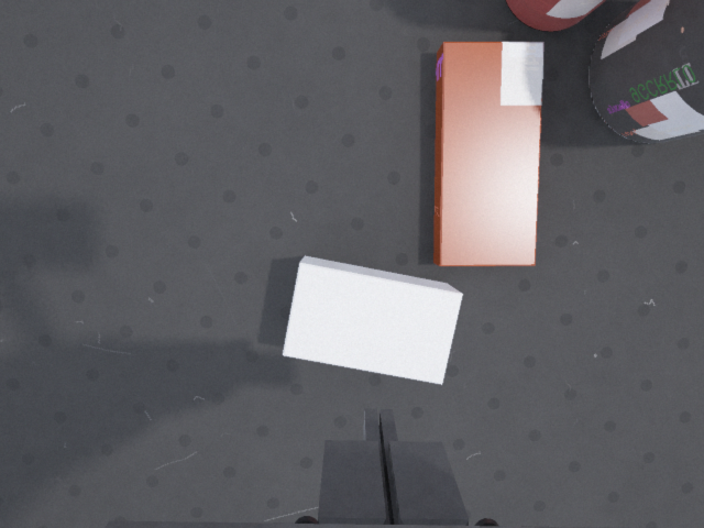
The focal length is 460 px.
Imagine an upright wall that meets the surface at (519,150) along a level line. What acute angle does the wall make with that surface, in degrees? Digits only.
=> 90
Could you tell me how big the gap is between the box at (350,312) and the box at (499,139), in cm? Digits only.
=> 1
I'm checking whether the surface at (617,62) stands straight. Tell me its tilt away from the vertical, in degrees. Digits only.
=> 0
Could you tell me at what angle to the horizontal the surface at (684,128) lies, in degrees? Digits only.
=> 90
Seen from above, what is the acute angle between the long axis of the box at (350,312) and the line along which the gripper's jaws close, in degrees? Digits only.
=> 10
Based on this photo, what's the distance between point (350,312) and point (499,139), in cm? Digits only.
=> 12
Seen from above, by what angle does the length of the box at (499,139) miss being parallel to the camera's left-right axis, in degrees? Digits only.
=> 90
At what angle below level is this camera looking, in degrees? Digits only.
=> 83
